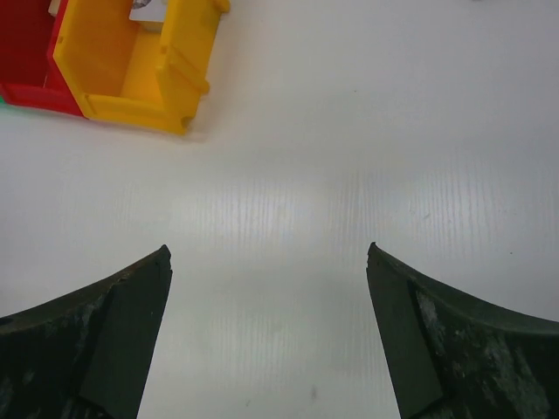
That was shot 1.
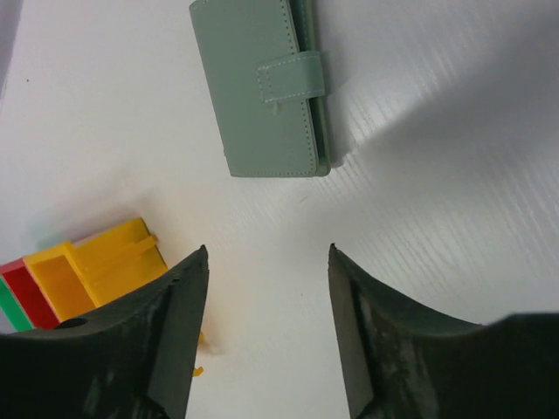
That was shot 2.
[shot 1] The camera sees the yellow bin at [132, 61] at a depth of 379 mm.
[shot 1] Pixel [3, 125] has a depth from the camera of 433 mm.
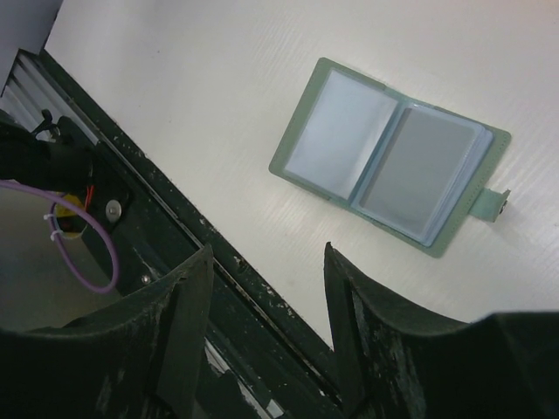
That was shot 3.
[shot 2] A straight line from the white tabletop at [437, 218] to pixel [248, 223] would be 136 mm long.
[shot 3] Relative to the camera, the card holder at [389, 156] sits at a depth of 269 mm.
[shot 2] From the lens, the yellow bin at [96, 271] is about 292 mm away.
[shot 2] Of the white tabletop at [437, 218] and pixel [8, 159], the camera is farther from pixel [8, 159].
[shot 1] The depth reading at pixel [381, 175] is 296 mm.
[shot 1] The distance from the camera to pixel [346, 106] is 311 mm.
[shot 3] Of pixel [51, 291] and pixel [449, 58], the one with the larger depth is pixel [51, 291].
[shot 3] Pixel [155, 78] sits 416 mm from the camera.
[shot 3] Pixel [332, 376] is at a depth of 300 mm.
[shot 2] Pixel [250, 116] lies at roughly 204 mm from the camera.
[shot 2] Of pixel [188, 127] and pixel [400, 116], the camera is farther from pixel [188, 127].
